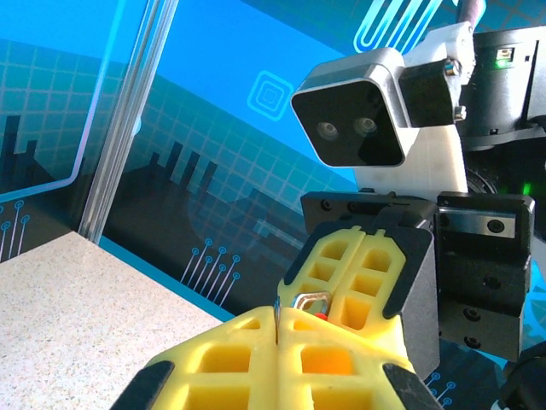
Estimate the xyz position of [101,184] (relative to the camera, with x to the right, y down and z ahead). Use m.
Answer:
(-0.385, -0.046, 0.744)

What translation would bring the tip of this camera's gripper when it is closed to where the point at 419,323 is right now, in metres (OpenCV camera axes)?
(0.051, 0.008, 0.024)

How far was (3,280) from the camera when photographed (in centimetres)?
58.1

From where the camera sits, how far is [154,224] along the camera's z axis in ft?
2.546

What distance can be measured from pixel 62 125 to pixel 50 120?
0.028 m

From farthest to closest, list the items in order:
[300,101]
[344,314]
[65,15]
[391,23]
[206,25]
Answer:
[206,25], [391,23], [65,15], [300,101], [344,314]

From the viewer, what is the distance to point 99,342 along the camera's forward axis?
1.864ft

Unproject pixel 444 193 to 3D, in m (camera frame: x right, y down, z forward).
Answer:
(0.077, -0.005, 0.149)

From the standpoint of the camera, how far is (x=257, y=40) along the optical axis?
606 millimetres

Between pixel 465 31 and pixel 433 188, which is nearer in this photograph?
pixel 465 31

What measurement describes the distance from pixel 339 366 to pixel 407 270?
0.056 m

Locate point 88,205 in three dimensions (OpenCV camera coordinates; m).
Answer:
(-0.425, 0.002, 0.759)

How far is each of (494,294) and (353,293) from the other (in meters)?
0.065

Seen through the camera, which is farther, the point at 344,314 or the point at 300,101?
the point at 300,101

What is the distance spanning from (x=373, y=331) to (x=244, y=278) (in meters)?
0.674

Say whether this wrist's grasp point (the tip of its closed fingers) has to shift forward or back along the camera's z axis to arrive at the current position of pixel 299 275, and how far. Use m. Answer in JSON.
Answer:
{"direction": "forward", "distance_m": 0.043}

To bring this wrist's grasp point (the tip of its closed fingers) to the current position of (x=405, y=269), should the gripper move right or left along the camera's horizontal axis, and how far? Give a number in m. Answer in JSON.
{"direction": "right", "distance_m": 0.045}

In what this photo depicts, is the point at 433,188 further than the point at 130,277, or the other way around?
the point at 130,277

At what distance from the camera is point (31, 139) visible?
53.3 cm

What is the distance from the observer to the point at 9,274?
0.598 meters

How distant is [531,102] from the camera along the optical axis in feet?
0.591

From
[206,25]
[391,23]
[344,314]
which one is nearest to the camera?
[344,314]

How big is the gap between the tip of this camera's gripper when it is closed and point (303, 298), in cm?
2.6

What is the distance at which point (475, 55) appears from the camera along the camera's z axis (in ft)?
0.545

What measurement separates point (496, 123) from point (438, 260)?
0.088m

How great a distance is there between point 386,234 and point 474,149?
0.098m

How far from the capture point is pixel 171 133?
27.58 inches
